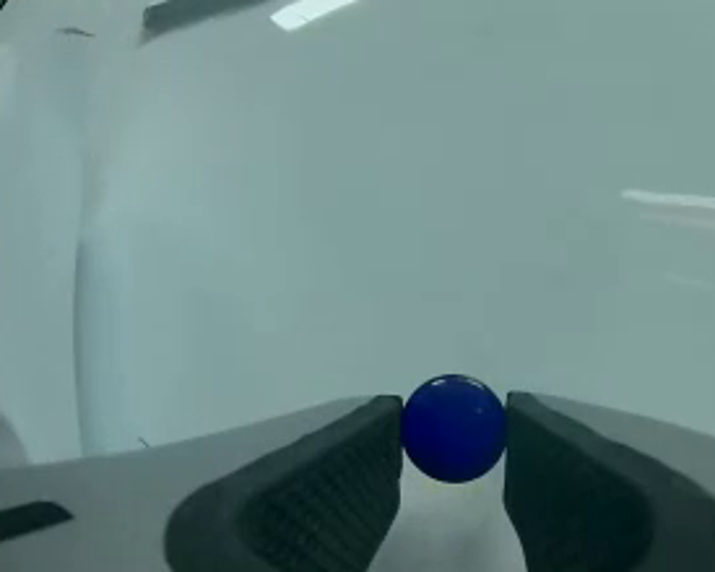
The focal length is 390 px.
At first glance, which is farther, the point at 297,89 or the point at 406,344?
the point at 297,89

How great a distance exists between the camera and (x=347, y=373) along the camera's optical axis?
0.148m

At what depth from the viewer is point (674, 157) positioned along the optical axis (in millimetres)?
109

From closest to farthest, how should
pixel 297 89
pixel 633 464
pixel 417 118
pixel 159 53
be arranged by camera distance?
pixel 633 464
pixel 417 118
pixel 297 89
pixel 159 53

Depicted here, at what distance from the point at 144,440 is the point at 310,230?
128mm

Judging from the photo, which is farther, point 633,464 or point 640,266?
point 640,266

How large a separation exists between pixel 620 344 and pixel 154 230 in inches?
8.37

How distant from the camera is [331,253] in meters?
0.155

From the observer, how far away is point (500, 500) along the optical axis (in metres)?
0.123

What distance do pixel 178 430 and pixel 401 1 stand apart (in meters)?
0.227

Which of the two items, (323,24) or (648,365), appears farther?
(323,24)

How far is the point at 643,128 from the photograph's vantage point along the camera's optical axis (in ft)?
0.375

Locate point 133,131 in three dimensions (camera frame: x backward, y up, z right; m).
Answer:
(-0.221, 0.086, -0.139)

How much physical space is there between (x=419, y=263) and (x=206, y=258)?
99 millimetres

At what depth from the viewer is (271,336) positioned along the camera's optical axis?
0.162 meters

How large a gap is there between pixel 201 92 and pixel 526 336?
0.677ft

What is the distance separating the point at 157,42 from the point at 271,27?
0.099m

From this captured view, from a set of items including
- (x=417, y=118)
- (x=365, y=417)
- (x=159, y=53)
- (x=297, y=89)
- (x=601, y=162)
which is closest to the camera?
(x=365, y=417)

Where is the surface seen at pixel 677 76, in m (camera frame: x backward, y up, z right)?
(-0.109, 0.082, 0.127)

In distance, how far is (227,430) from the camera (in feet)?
0.541

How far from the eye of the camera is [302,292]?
15.8 centimetres

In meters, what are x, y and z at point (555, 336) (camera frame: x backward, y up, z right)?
(-0.121, -0.019, 0.064)

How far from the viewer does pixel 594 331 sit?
4.56 inches
